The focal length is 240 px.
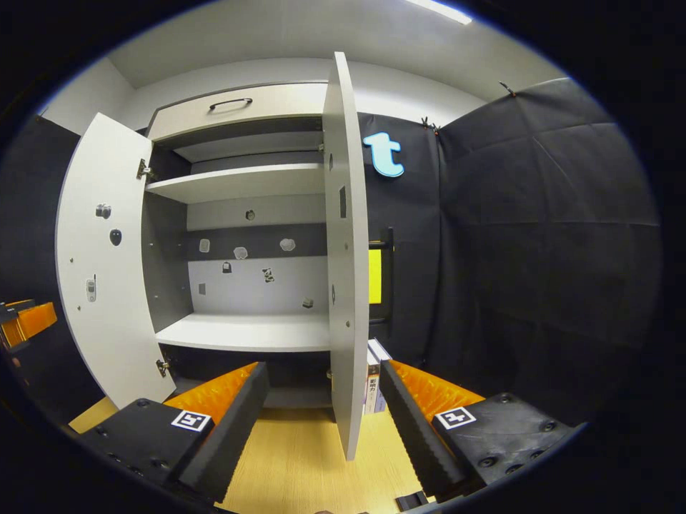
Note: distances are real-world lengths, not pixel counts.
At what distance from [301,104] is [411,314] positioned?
3.431ft

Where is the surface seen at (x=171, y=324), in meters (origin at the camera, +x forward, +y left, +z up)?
(0.516, 0.510, -0.230)

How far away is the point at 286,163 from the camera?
69.8 cm

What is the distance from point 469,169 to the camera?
90.5cm

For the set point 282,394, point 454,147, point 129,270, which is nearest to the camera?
point 129,270

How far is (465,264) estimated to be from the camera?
94.1 cm

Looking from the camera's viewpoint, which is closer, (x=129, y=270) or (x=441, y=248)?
(x=129, y=270)

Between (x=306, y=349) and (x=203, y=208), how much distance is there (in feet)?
2.011

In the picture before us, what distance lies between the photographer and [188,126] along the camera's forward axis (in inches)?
15.70

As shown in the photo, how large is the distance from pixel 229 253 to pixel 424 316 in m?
0.926

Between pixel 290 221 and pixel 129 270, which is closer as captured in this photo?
pixel 129 270

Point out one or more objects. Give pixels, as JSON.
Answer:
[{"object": "wooden floor", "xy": [292, 457]}]

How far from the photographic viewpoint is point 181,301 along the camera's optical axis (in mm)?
592

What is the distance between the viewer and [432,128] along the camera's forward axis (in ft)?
3.413

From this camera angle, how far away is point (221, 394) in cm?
9.0

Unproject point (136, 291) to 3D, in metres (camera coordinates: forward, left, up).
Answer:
(0.368, 0.483, -0.090)

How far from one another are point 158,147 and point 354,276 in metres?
0.698

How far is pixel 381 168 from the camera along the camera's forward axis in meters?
0.980
